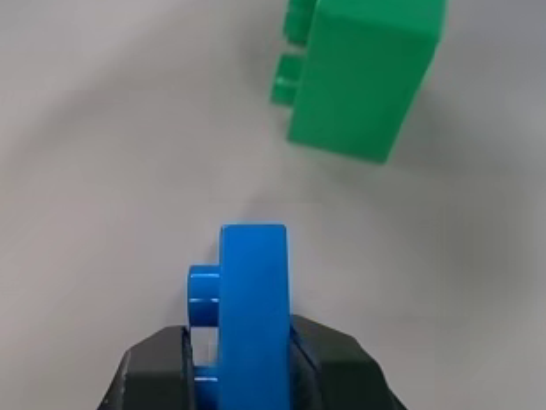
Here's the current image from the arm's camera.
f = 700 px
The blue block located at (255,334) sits nine centimetres from the camera.
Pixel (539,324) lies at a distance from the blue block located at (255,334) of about six centimetres.
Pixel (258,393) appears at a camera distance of eight centimetres.
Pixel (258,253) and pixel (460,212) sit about five centimetres from each other.
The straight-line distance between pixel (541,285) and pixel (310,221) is four centimetres.
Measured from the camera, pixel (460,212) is thirteen centimetres away.
